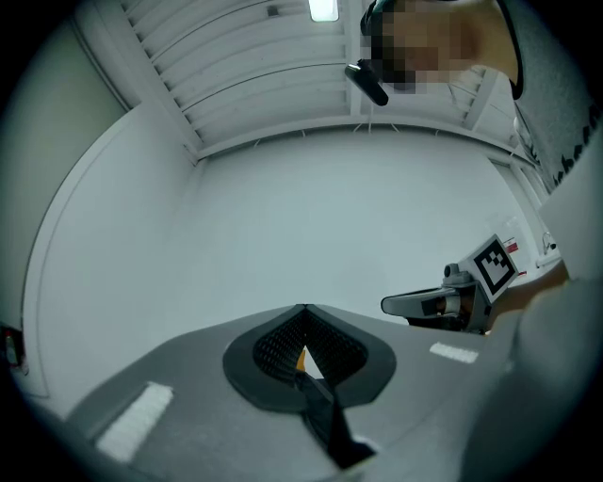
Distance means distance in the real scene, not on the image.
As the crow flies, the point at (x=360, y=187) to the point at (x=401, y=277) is 688 millimetres.
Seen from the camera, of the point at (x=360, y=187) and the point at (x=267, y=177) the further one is the point at (x=267, y=177).
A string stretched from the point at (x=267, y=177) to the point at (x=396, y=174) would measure 1106 millimetres.
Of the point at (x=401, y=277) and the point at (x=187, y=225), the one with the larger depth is the point at (x=187, y=225).
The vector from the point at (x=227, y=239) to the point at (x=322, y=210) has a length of 722 millimetres.
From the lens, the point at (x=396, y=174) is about 1000 millimetres away.
